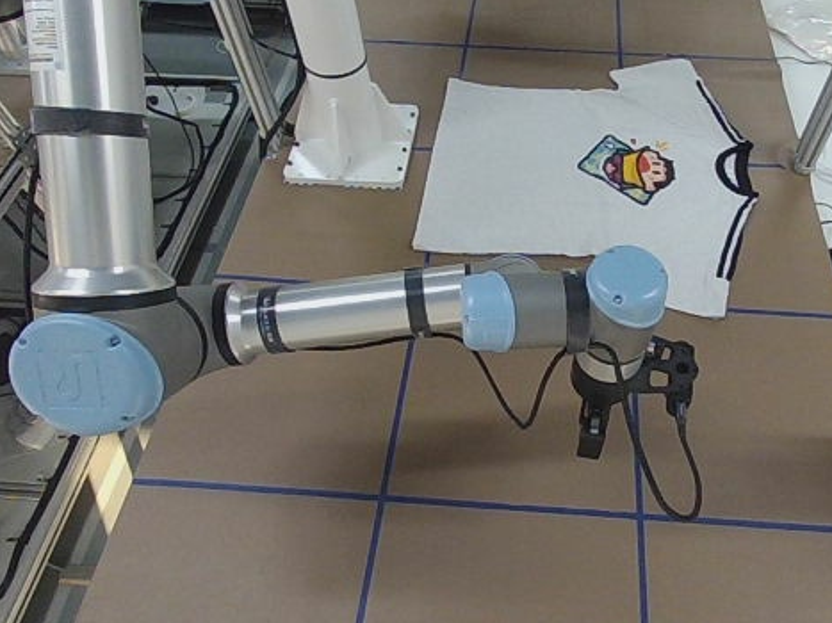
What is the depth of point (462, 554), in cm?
97.4
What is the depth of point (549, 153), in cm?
147.6
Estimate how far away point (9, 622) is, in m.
1.594
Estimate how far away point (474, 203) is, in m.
1.382
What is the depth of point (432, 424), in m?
1.094
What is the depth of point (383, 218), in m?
1.359
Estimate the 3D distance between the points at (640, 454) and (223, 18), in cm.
108.2
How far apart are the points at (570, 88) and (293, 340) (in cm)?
113.5
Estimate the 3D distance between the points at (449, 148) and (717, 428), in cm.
83.2
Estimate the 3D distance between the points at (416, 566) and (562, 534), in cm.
22.1
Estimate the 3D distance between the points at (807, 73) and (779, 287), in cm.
87.3
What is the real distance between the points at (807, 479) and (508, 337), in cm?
68.0
